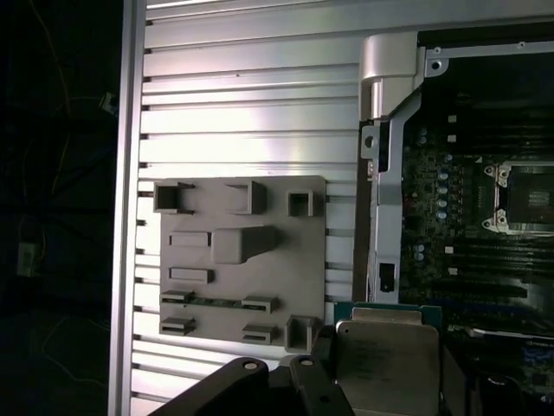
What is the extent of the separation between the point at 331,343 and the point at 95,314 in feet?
4.69

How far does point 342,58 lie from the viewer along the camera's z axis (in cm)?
40.0

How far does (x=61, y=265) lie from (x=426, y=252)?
1449 mm

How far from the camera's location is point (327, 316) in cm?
39.9

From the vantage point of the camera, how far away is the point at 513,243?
0.34 m

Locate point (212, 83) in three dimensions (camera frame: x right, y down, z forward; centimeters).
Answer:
(-8.1, -16.9, 44.2)

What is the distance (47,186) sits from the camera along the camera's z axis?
54.90 inches

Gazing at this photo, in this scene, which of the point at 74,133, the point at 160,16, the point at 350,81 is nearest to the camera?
the point at 350,81

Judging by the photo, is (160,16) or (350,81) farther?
(160,16)

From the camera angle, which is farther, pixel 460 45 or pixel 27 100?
pixel 27 100

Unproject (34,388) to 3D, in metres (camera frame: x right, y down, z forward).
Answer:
(-0.989, 0.713, 1.393)

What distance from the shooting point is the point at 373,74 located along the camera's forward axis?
0.777 ft

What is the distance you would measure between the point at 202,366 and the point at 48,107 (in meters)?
1.42

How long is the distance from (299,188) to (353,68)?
0.15 m

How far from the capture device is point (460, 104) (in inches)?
13.29

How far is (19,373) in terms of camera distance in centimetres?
141.3

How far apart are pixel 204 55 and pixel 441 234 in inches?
14.22

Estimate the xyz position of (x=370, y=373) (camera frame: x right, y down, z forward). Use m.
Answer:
(0.041, 0.068, 0.146)

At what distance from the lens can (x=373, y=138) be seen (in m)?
0.25

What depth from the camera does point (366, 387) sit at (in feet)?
0.47

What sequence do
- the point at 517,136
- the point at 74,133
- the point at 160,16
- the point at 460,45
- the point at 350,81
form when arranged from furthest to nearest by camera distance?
1. the point at 74,133
2. the point at 160,16
3. the point at 350,81
4. the point at 517,136
5. the point at 460,45

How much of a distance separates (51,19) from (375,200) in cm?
170.4

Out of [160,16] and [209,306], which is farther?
[160,16]
